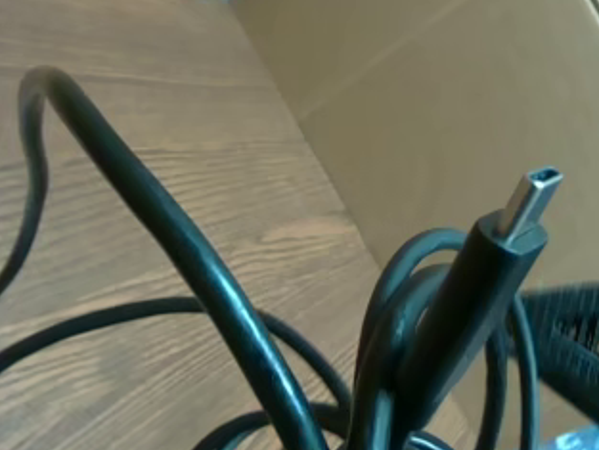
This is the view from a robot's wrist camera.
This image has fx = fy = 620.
Looking at this photo, what's the depth of the surface at column 152, row 110?
(a) 68.1 cm (b) 36.3 cm (c) 19.3 cm
Answer: a
Depth to the surface at column 324, row 234, please.
(a) 147.5 cm (b) 84.6 cm
Answer: b
Between the surface at column 54, row 339 and the surface at column 374, row 182, what's the distance?
(a) 56.6 cm (b) 26.1 cm
Answer: a
